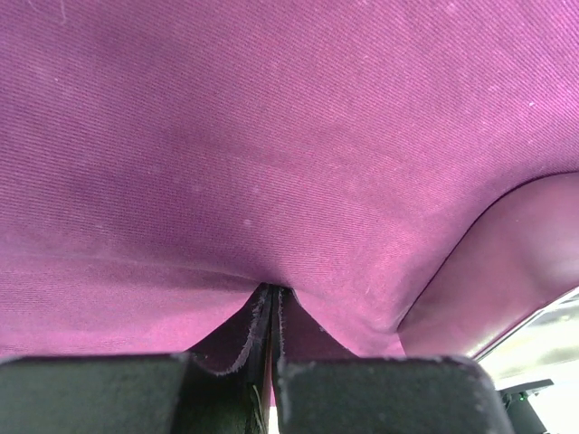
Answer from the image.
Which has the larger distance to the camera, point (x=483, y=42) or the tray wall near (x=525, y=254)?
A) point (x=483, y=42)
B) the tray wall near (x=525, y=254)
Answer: B) the tray wall near (x=525, y=254)
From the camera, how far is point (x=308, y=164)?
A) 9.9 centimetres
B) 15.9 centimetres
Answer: A) 9.9 centimetres
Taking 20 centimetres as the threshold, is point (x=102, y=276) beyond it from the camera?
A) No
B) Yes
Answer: A) No
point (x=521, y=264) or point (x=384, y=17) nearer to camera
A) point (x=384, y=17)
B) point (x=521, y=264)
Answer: A) point (x=384, y=17)
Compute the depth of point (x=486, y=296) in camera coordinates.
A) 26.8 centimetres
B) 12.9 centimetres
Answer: B) 12.9 centimetres
